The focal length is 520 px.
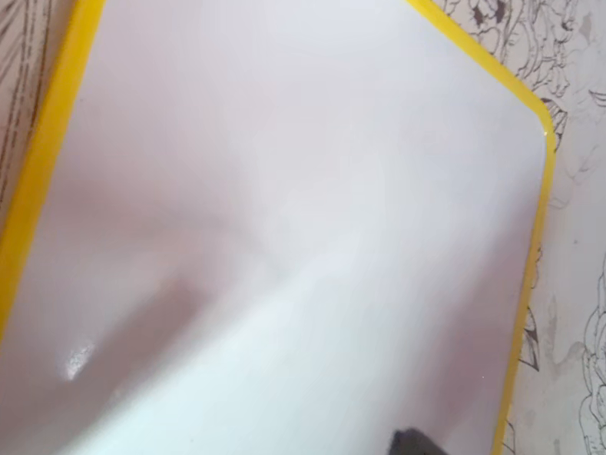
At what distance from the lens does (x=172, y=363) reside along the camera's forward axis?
123 millimetres

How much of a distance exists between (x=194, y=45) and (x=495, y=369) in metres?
0.183

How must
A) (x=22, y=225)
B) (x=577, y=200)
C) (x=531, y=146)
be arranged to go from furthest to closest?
(x=577, y=200) → (x=531, y=146) → (x=22, y=225)

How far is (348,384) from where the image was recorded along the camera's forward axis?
0.170 m

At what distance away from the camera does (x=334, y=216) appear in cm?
15.6

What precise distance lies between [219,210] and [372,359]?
77 mm

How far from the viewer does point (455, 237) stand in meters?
0.207

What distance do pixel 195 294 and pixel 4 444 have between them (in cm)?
5.0

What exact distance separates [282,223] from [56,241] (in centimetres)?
6.2

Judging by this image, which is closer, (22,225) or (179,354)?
(22,225)

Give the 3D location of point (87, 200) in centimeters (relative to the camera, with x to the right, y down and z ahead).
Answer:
(-4.5, -0.5, 10.1)

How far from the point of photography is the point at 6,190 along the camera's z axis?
0.088 m

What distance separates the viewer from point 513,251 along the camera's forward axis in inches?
9.59

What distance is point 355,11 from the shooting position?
0.155 m

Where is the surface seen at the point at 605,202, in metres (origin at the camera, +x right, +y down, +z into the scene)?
(0.143, -0.015, 0.312)

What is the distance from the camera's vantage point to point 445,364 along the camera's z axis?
212mm

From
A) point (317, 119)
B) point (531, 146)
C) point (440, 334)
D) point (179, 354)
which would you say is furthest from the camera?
point (531, 146)

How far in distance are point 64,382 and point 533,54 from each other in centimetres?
22.0

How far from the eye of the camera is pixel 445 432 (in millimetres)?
216

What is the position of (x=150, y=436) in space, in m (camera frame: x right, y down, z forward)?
(-0.036, 0.045, 0.121)

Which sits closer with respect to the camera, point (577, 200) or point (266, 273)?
point (266, 273)

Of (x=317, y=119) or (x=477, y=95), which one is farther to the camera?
(x=477, y=95)
